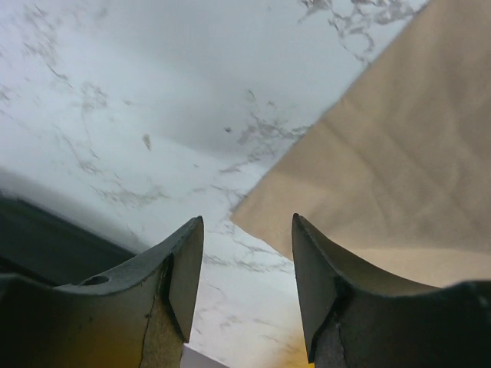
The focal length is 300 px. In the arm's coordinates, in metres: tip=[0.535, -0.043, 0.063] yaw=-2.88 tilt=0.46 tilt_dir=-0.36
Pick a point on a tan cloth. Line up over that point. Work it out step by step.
Tan cloth: at (389, 174)
Where the gripper would land: (274, 175)
Offset right in the picture ~ 0.063 m
Offset up in the picture ~ 0.014 m
Picture right, in the arm's axes = (cos(yaw), sin(yaw)) = (cos(-2.88), sin(-2.88)) = (-0.966, -0.259)
Picture up, in the arm's axes = (-sin(yaw), cos(yaw)) = (0.259, -0.966)
Move = offset right * picture right + offset up * picture up = 0.063 * (-0.966, -0.259) + 0.014 * (0.259, -0.966) = (-0.057, -0.030) m
Target = tip + move = (0.535, -0.043) + (-0.057, -0.030) = (0.478, -0.073) m
Length of the move = sqrt((-0.057)**2 + (-0.030)**2) = 0.064 m
Lined up already (within 0.02 m)? 0.064 >= 0.02, so no
